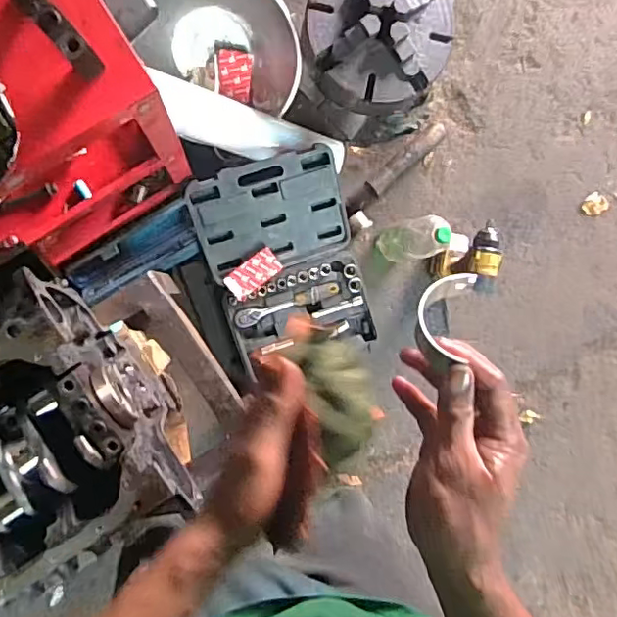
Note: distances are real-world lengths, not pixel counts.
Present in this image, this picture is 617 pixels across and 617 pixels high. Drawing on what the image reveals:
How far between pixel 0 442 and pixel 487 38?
1.418m

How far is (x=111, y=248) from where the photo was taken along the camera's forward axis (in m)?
1.269

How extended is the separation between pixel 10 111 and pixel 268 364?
1.492 ft

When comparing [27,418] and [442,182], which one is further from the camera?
[442,182]

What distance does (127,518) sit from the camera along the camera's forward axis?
0.717 meters

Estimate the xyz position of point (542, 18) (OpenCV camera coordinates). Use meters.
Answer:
(0.606, -0.753, 1.464)

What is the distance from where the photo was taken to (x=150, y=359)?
1.038 metres

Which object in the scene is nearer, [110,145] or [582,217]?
[110,145]

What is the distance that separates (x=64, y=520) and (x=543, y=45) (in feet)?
4.999

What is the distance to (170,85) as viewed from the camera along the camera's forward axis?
1.251 metres

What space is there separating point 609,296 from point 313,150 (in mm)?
924

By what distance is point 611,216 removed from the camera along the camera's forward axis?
5.037 feet

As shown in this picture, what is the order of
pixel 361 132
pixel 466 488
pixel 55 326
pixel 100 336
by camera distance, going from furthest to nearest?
pixel 361 132 → pixel 100 336 → pixel 55 326 → pixel 466 488

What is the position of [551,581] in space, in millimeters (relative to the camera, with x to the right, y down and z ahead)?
(674, 756, 1565)

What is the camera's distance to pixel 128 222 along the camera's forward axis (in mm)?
1262

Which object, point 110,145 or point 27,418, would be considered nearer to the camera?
point 27,418

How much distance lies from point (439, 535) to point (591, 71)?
1.549m

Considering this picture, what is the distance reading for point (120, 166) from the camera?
966 mm

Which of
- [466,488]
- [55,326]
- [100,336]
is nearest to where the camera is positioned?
[466,488]

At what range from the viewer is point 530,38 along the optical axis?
146.0 centimetres

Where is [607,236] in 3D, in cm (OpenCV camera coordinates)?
(81.5, -19.6, 153.8)

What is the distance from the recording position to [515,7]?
1455mm

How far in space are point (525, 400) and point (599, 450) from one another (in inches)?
11.01
